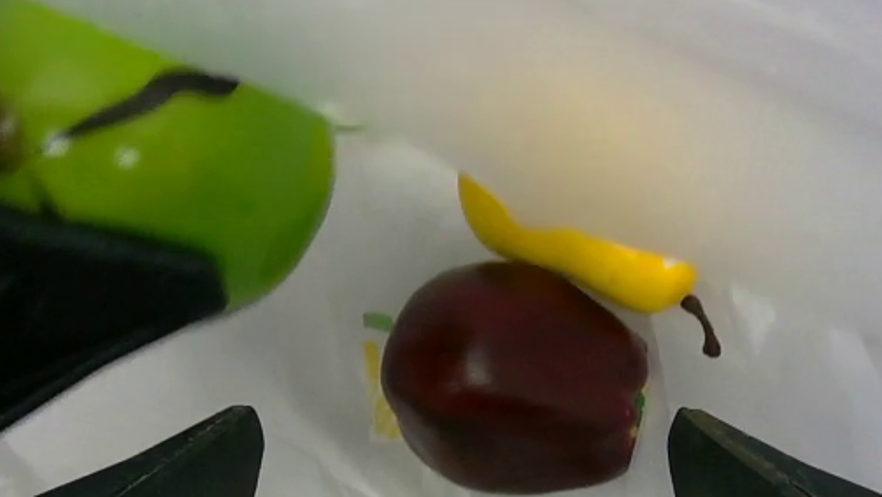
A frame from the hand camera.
Query: Is it correct to say that the dark red fruit at 512,371 sits nearer to the camera than the green fruit at 137,144? Answer in JSON.
Result: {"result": "no"}
Query: Rotate this picture by 180°. Which side is the green fruit at 137,144 on relative to the yellow fruit at 583,259, right or left? Answer in JSON.
Result: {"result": "right"}
Query: Treating the picture as a map oriented with south at the top, which is further south: the green fruit at 137,144 or the dark red fruit at 512,371? Answer in JSON.
Result: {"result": "the green fruit"}
Query: Which side should I shove the yellow fruit at 583,259 from, right or left, so it slides out of the frame across the closer side edge? Answer in JSON.
Result: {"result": "left"}
Query: Scanning the image right to left, which of the green fruit at 137,144 or the dark red fruit at 512,371 would the arm reach last? Answer in JSON.
Result: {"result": "the green fruit"}
